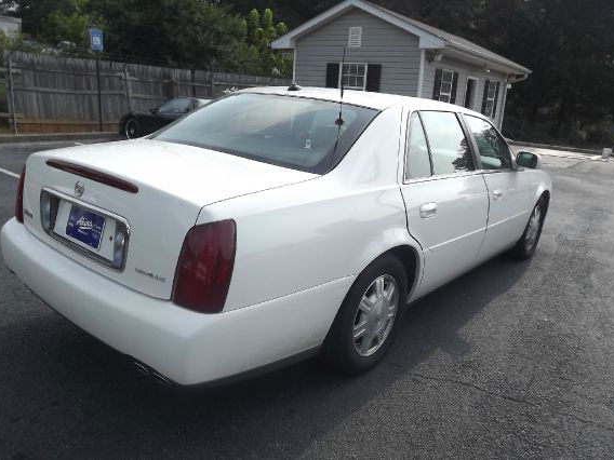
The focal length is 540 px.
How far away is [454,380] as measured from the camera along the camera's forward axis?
10.2 ft

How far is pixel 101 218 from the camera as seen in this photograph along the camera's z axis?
2.38 m

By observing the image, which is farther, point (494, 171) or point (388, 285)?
point (494, 171)

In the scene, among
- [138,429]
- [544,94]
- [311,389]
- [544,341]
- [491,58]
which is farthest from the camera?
[544,94]

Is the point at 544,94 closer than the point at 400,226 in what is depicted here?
No

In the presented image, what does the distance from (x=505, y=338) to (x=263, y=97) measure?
2321 mm

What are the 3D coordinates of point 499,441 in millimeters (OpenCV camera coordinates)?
(920, 1008, 2589)

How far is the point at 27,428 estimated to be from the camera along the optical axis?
92.0 inches

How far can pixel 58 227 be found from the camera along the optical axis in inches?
102

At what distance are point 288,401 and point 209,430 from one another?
0.46 m

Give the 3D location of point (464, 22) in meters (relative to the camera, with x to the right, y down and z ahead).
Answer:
(10.17, -13.46, 35.08)

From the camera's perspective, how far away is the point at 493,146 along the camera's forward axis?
448cm

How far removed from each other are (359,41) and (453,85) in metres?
3.68

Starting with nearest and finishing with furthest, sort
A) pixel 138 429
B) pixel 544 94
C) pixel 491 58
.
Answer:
1. pixel 138 429
2. pixel 491 58
3. pixel 544 94

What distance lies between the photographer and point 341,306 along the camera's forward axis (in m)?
2.70

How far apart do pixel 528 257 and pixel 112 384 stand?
4.38 meters

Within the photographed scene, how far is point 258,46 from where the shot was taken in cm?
2883

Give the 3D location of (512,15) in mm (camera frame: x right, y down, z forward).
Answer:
(12816, -13358, 33808)

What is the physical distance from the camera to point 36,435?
7.53ft

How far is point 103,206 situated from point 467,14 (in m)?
36.7

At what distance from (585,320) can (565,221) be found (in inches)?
165

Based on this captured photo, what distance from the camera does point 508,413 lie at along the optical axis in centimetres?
283

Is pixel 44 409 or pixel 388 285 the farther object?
pixel 388 285
